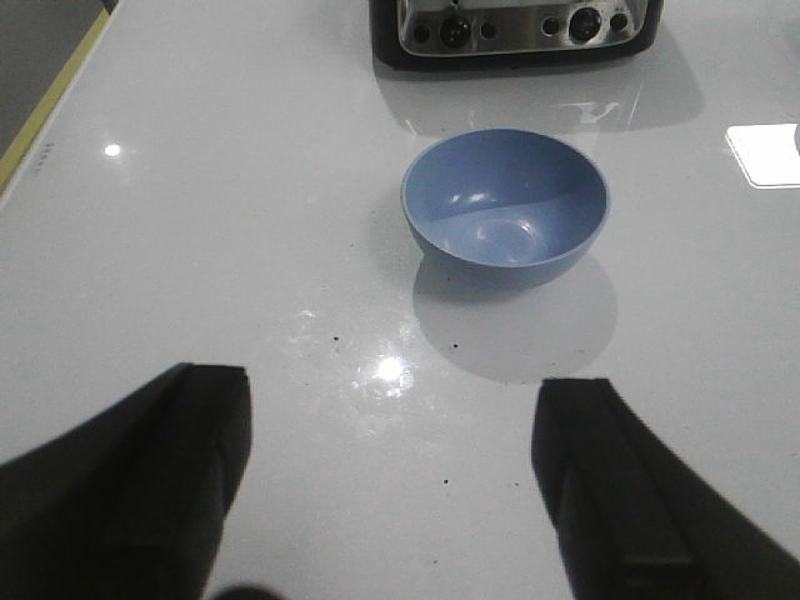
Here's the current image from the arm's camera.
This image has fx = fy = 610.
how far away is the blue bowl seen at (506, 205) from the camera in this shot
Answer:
46.1 cm
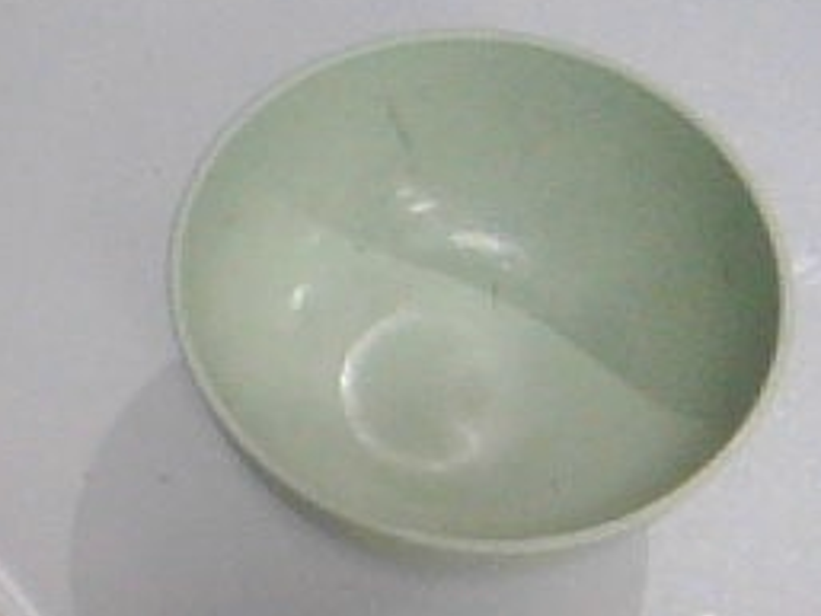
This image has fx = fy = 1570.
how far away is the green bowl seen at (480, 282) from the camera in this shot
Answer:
39.0 cm
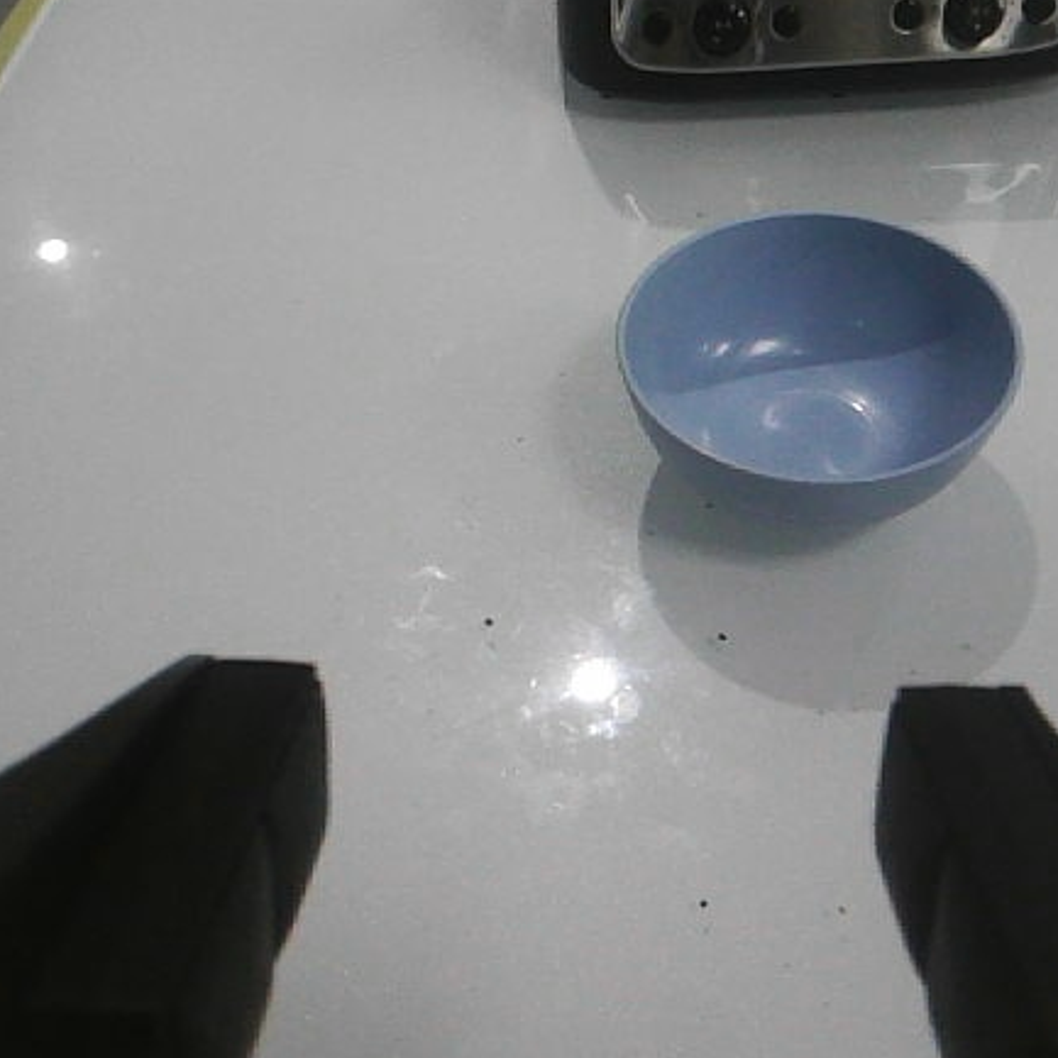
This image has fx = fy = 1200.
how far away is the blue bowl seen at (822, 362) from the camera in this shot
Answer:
46.4 cm
